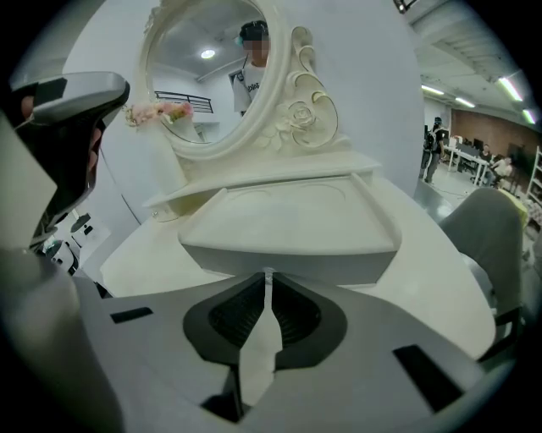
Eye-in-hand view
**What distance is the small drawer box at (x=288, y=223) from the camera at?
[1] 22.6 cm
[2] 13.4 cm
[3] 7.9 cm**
2

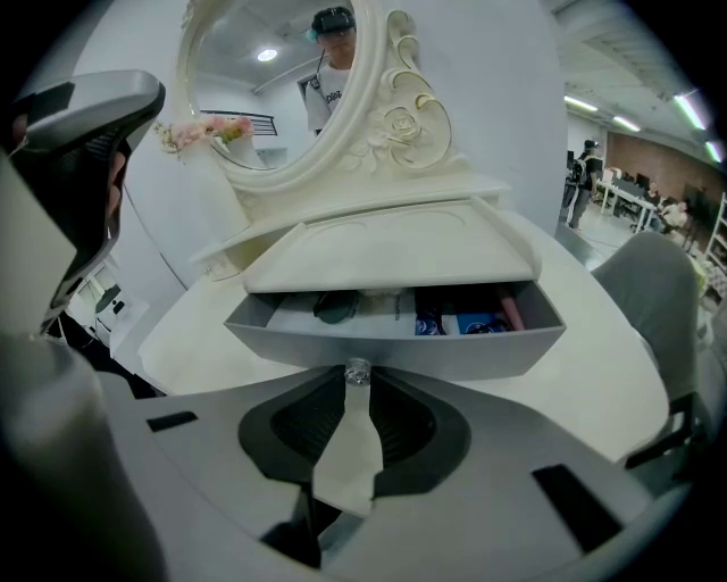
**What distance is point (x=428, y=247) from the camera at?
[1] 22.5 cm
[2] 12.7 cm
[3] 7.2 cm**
2

